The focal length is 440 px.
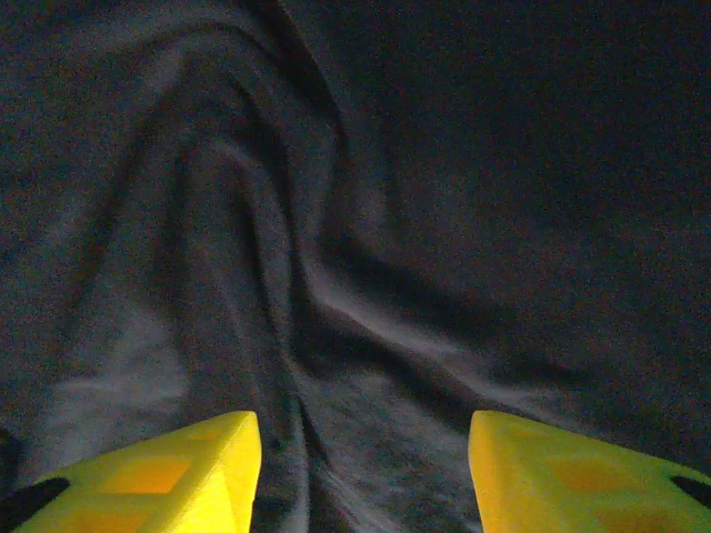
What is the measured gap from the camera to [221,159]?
158 mm

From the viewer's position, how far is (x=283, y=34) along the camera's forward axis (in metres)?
0.141

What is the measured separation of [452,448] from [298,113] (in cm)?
13.6

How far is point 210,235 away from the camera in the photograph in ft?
0.550

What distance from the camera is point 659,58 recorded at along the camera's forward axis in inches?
4.60

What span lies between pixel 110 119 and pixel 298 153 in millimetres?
79

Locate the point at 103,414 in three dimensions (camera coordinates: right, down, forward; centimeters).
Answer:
(-12.7, 7.2, 21.6)

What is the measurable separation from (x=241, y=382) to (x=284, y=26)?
0.444ft

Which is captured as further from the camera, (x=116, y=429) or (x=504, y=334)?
(x=116, y=429)

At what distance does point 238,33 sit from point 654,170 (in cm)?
13.7

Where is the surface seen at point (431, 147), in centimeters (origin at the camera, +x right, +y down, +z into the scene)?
(2.4, -3.9, 13.8)

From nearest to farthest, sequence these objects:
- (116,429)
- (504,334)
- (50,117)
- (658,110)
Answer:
1. (658,110)
2. (504,334)
3. (50,117)
4. (116,429)

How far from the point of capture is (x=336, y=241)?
0.508 ft

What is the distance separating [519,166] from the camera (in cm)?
13.3

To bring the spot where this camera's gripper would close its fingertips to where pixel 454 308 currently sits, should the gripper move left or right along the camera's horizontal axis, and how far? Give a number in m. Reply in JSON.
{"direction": "right", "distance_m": 0.032}

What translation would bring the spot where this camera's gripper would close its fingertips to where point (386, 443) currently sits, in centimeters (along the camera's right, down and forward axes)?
(1.0, 3.4, 8.0)

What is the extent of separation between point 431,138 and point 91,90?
0.430ft

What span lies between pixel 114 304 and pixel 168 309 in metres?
0.029

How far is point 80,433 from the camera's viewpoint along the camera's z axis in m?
0.226

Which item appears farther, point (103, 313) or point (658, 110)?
point (103, 313)

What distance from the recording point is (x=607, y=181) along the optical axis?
12.8 centimetres

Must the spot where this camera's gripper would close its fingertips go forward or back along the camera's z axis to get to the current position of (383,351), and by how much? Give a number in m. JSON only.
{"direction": "forward", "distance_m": 0.069}

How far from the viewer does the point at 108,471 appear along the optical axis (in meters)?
0.066

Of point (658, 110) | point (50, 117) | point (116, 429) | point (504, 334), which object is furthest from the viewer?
point (116, 429)

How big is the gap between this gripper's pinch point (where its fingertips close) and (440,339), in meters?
0.070

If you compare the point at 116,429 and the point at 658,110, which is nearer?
the point at 658,110

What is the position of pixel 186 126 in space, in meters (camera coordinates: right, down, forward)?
(-0.063, -0.053, 0.159)
